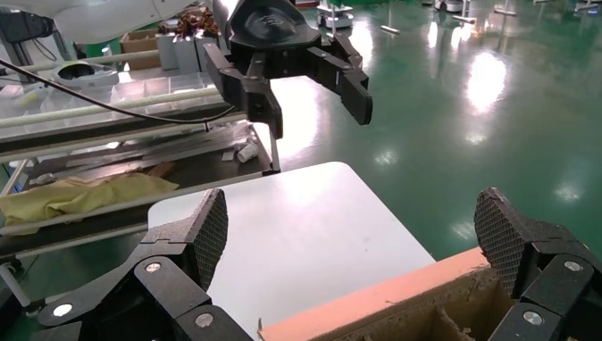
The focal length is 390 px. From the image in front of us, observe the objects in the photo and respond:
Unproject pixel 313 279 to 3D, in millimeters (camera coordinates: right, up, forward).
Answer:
(25, -226, 799)

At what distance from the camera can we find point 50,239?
1573mm

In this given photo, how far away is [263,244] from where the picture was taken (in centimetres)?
89.9

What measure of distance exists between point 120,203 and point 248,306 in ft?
3.583

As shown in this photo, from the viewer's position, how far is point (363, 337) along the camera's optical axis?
40.4cm

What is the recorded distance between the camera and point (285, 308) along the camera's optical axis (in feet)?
2.423

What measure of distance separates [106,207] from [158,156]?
366mm

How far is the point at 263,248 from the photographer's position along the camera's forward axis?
88.7 centimetres

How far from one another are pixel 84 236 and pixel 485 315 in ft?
5.093

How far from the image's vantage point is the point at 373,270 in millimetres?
812

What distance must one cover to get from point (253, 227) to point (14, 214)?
3.723 ft

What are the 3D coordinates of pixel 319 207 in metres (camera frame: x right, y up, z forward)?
(0.048, -0.096, 1.005)

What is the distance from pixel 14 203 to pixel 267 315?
1318 millimetres

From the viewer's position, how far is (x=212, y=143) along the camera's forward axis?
77.57 inches

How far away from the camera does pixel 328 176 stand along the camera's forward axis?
112.8 cm

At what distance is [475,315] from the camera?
0.469 m

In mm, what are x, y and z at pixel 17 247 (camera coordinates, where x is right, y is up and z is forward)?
(-1086, -298, 1543)
